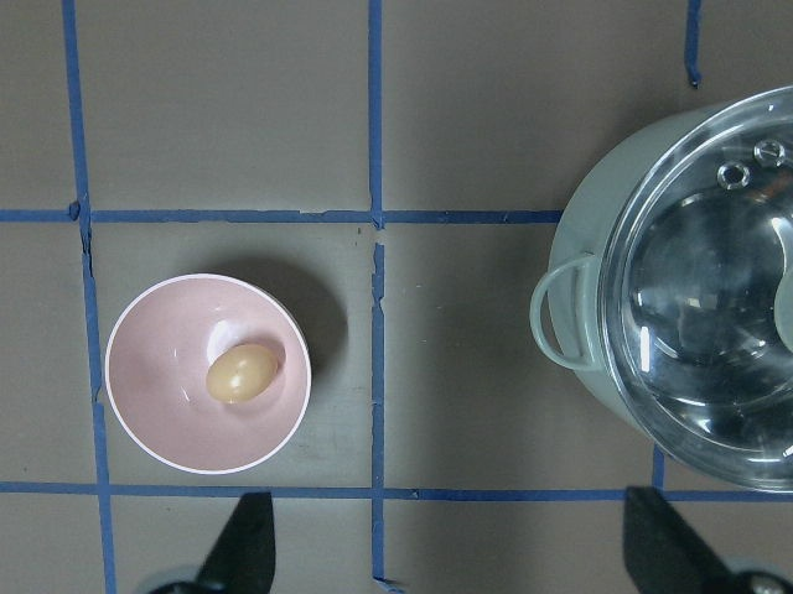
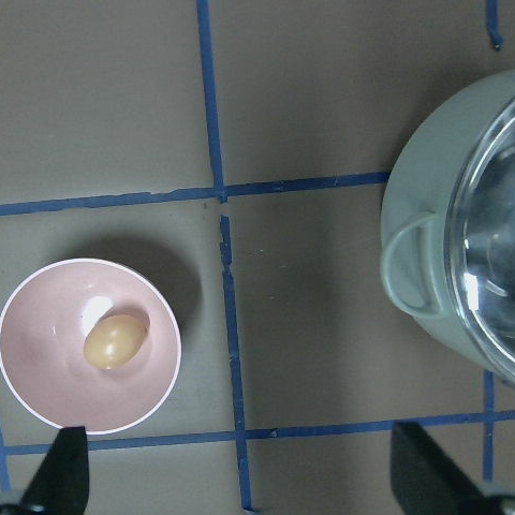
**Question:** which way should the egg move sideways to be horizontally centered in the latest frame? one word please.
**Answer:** Right.

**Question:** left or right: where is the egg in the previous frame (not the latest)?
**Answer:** Left.

